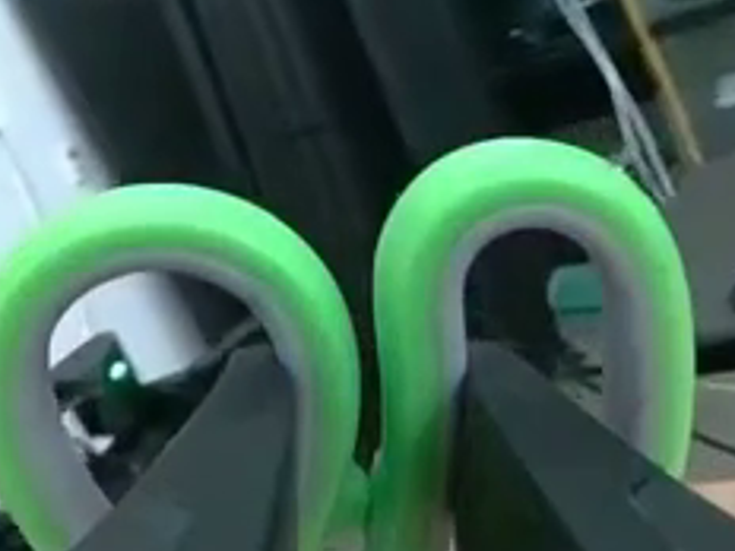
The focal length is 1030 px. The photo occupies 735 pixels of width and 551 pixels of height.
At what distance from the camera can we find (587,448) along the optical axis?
0.266 feet

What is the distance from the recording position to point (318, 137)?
70.3 centimetres

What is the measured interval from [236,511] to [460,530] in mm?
28

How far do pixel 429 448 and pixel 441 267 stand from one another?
0.057ft

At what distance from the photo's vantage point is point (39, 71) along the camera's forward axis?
332.4cm

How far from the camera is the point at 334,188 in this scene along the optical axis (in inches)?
27.97

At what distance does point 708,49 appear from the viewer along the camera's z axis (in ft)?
11.799

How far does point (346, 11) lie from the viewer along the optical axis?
3.043 metres

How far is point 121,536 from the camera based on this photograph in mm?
64

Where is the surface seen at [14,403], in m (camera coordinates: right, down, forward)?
(-0.035, 0.013, 0.099)

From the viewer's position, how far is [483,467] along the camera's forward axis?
0.275 ft

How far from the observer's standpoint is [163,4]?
3.403 m

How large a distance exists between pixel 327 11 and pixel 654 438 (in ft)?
10.051

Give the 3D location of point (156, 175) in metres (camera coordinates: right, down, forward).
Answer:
(-0.726, -0.341, 3.437)

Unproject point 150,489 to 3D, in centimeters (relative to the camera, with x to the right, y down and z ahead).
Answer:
(-1.5, 1.5, 7.2)
